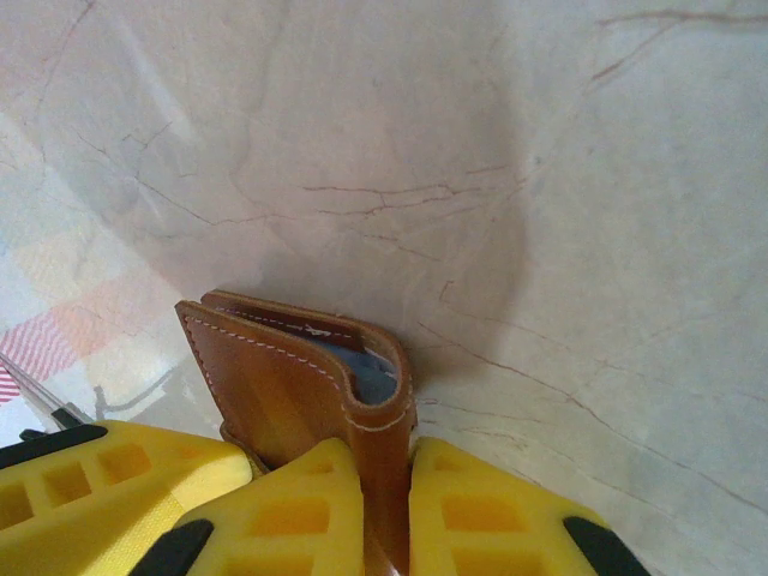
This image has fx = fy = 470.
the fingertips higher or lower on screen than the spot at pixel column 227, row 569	higher
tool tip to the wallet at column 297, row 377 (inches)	1
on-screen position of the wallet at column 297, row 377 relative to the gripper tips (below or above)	above
